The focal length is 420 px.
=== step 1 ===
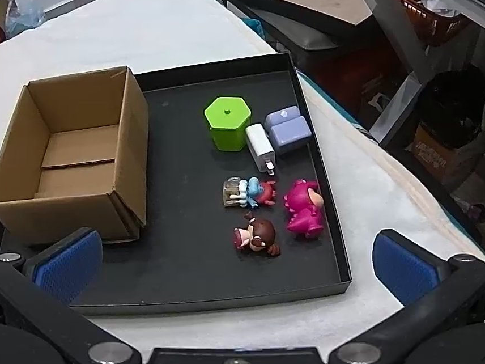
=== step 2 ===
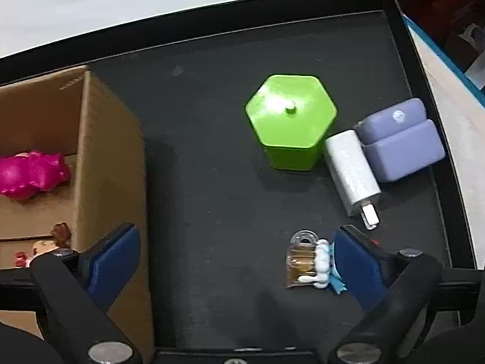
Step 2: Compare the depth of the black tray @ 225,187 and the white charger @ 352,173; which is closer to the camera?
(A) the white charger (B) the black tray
A
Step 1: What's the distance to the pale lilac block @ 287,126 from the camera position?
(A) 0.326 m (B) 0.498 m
B
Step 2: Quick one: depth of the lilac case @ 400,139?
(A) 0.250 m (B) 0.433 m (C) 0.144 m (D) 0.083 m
A
